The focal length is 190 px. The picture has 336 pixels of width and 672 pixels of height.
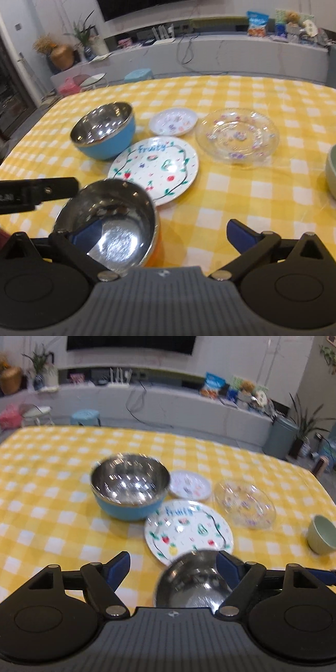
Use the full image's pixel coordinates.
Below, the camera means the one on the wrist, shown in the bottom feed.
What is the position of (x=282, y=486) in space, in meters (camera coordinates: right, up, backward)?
(0.345, 0.055, -0.509)

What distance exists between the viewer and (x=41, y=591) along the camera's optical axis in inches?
2.45

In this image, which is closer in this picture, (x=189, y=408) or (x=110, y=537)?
(x=110, y=537)

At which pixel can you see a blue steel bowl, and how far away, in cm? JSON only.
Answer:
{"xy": [130, 488], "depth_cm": 33.5}

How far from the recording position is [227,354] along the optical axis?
1.389 meters

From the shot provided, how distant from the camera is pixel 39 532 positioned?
280 millimetres

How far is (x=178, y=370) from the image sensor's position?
5.138 ft

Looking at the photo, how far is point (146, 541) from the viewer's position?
0.310 m

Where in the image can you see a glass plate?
(246,503)

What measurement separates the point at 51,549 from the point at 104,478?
5.81 inches

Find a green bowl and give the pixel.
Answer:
(323, 535)

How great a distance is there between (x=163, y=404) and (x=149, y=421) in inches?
8.21

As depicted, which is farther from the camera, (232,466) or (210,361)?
(210,361)

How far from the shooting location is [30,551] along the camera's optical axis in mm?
250

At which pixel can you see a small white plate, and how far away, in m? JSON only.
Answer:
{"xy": [189, 484], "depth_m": 0.427}

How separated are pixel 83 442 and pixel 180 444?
0.949 feet

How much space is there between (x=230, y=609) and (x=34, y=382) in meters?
2.395

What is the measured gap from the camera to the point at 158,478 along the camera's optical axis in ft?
1.111

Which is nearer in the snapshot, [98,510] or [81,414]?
[98,510]

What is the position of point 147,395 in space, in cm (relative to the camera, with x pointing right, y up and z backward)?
(-18.6, 96.7, -153.0)

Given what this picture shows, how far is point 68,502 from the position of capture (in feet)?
1.111
